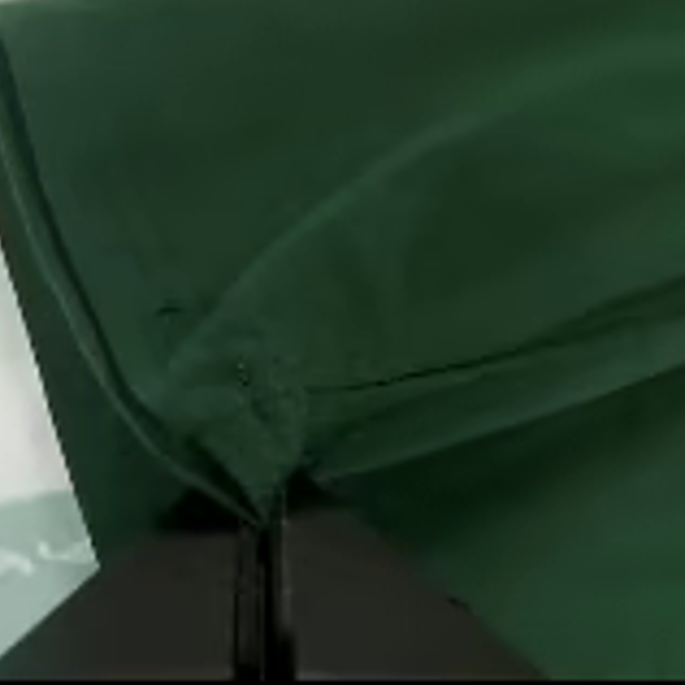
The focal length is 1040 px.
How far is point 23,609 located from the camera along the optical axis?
288mm

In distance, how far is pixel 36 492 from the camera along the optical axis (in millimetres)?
285

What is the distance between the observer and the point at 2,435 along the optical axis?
0.28 metres

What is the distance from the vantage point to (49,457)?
0.938ft
